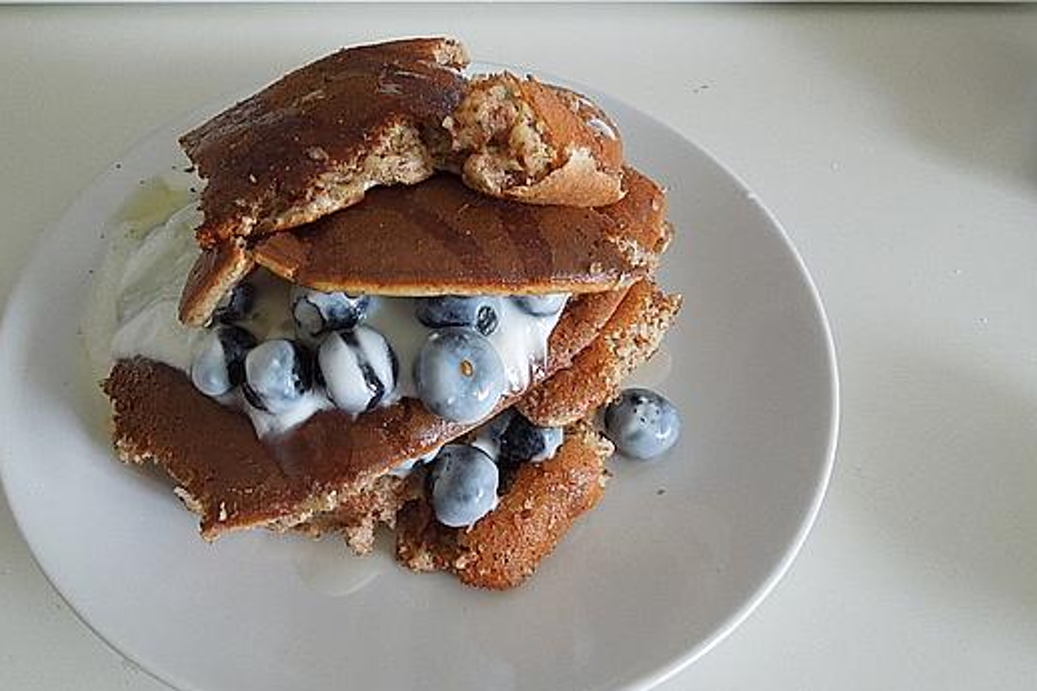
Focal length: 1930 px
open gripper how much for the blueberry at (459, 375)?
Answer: Measured across, the blueberry at (459, 375) comes to 0.018 meters.
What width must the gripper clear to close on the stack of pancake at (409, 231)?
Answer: The real width of the stack of pancake at (409, 231) is roughly 0.114 meters.
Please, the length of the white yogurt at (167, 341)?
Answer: Measured end to end, the white yogurt at (167, 341) is approximately 0.105 meters.
